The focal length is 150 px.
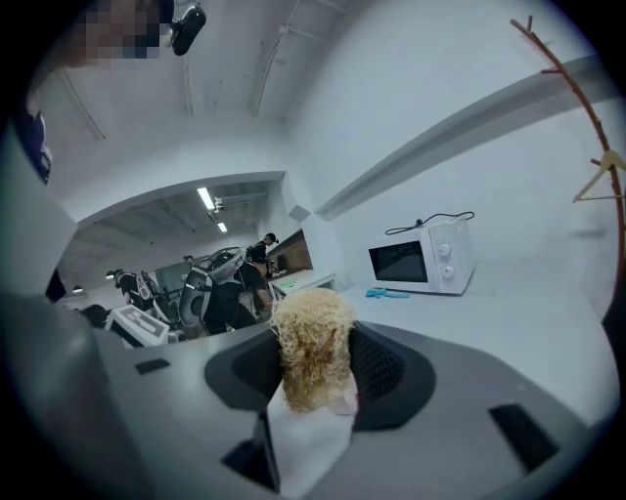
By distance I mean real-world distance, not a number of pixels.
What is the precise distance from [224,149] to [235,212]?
3.105 metres

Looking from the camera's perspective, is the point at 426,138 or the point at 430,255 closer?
the point at 430,255

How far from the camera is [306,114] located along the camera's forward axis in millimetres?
1339

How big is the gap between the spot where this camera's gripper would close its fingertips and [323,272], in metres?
1.580

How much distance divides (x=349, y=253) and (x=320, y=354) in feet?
4.952

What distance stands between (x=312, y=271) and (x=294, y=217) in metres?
0.770

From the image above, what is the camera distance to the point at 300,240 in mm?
2618

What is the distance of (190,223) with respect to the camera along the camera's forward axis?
149.20 inches

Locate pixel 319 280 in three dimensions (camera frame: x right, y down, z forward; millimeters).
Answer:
(9, 318, 1391)

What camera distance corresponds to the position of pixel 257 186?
3.285 metres

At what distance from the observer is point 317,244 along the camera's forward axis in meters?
1.760

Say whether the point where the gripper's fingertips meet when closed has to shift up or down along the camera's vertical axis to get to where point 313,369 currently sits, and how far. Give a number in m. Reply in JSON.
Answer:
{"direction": "down", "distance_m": 0.035}

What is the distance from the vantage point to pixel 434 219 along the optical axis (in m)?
0.575

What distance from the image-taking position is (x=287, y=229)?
9.090ft

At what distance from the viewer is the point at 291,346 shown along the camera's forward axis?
0.086 meters

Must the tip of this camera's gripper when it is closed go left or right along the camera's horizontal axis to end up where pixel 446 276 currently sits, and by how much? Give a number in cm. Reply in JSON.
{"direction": "right", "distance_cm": 41.8}

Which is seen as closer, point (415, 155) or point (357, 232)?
point (415, 155)

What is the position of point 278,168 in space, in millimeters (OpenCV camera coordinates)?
(-499, -986, 1671)

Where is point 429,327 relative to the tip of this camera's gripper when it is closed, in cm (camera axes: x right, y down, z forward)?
(30.6, 16.3, 20.5)

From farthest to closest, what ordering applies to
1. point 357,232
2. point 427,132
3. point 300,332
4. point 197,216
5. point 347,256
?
point 197,216 → point 347,256 → point 357,232 → point 427,132 → point 300,332

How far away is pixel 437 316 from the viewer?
1.103 feet

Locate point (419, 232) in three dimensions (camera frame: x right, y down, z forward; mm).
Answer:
(349, -51, 454)

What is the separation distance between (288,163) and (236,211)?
3116 millimetres

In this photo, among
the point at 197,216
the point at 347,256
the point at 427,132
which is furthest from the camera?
the point at 197,216

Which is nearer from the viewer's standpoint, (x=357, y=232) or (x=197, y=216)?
(x=357, y=232)

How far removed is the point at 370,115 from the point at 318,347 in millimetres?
1247

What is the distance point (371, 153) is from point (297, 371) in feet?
3.786
